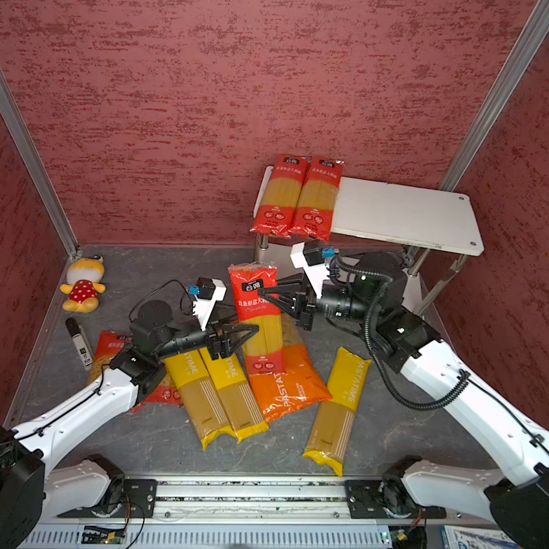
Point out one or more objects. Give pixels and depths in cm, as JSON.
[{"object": "red macaroni bag", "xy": [163, 390], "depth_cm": 87.2}, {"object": "blue white box", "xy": [459, 541], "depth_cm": 70.2}, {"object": "white two-tier metal shelf", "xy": [411, 218], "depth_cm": 132.7}, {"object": "aluminium base rail", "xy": [207, 514], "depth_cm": 74.2}, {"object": "yellow plush toy red dress", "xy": [84, 286], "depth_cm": 104.4}]
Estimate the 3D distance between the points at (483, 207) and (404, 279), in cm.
63.2
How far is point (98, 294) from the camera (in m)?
1.063
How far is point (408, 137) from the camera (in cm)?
95.6
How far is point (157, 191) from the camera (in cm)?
109.0
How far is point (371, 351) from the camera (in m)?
0.524
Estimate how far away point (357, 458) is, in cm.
81.5
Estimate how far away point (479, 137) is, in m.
0.936
